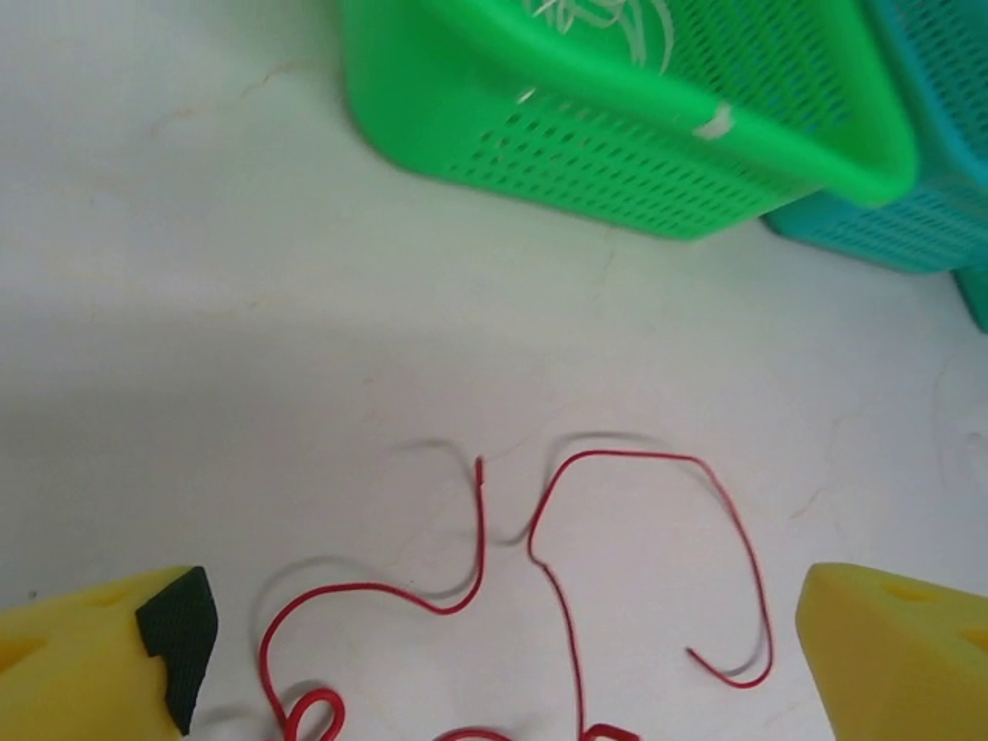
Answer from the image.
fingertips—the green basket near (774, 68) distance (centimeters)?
32.0 cm
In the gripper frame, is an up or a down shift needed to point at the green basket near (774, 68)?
up
